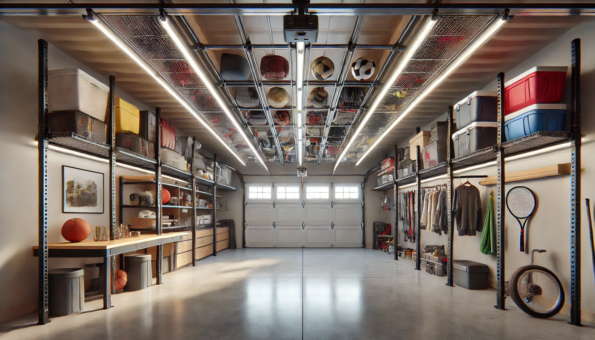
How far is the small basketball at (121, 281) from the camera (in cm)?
588.7
